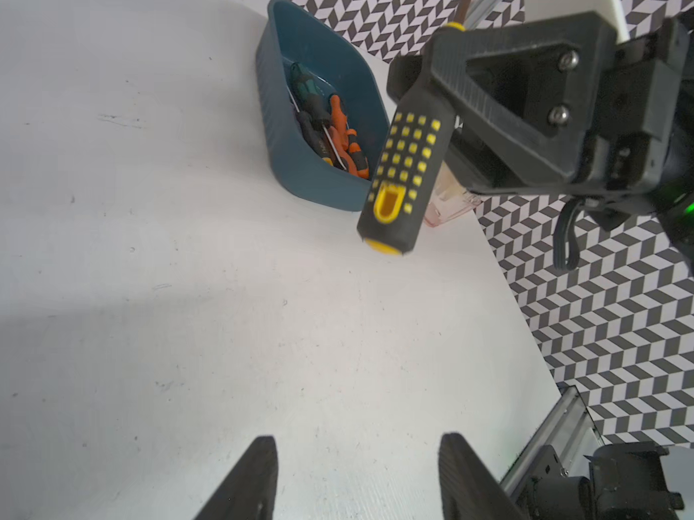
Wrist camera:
- left or right of the jaws: the storage box at (275, 103)
= left
- Looking at this wrist-camera photo, should the end effector go up or down to be pointed right at the storage box at (275, 103)?
= up
- From the camera, how far is the storage box at (275, 103)? I need it in millimeters. Leave out the unit.
= 342
